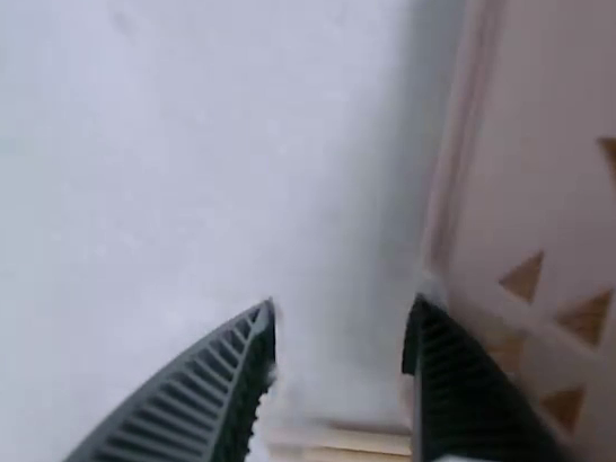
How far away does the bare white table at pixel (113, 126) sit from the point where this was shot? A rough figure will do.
about 13 cm
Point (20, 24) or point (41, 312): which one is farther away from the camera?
point (41, 312)
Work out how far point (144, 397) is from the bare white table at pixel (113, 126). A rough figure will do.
about 7 cm
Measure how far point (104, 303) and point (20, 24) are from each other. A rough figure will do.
about 8 cm
